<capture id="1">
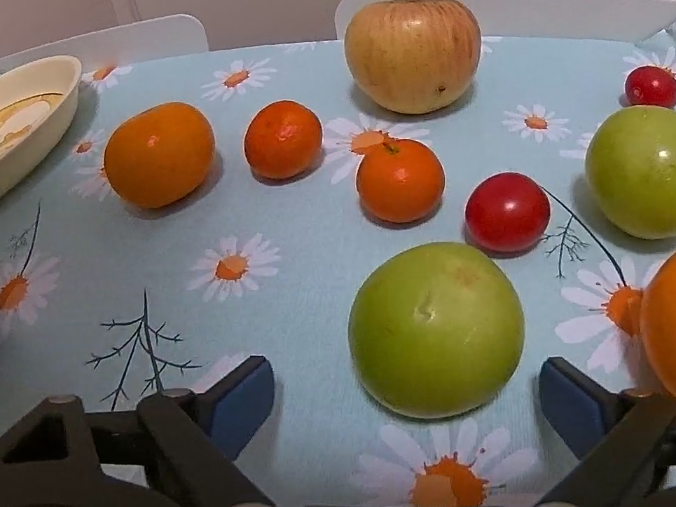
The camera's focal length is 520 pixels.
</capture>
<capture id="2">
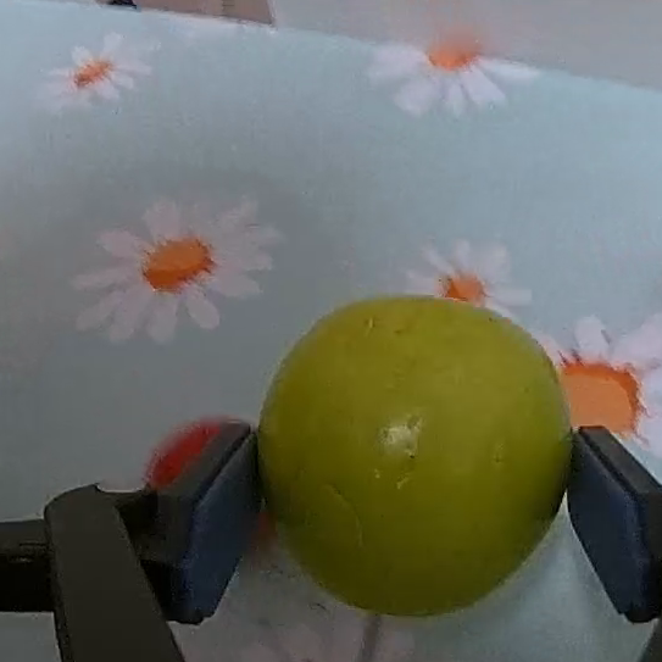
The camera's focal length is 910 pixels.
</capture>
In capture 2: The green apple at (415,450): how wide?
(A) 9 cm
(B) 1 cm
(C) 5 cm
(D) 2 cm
(C) 5 cm
